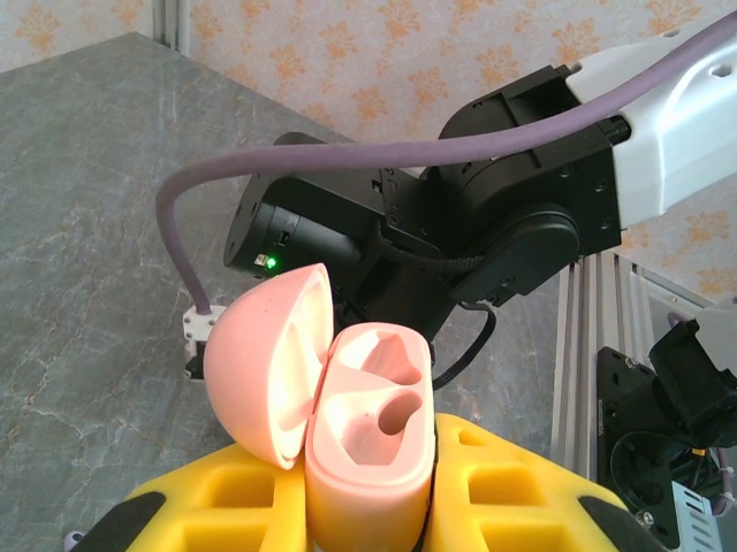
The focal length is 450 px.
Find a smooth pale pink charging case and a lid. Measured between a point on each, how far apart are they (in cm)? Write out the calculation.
Smooth pale pink charging case: at (349, 397), depth ≈ 7.7 cm
Lid: at (267, 347), depth ≈ 6.5 cm
Gap across the image ≈ 1.5 cm
Depth gap = 7.7 - 6.5 = 1.2 cm
Distance = sqrt(gap across the image^2 + depth gap^2) = sqrt(1.5^2 + 1.2^2) = 1.9 cm
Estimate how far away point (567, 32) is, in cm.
53.1
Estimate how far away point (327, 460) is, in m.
0.066
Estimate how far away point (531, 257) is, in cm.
18.0
